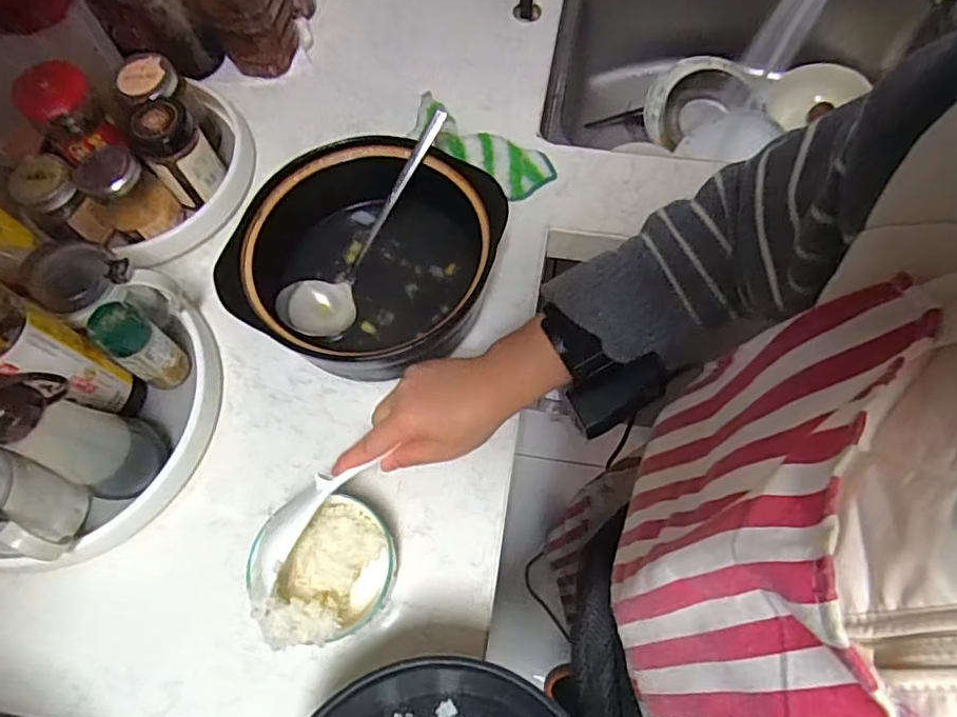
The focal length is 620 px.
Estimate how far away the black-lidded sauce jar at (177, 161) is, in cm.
62.5
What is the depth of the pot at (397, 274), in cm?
57.5
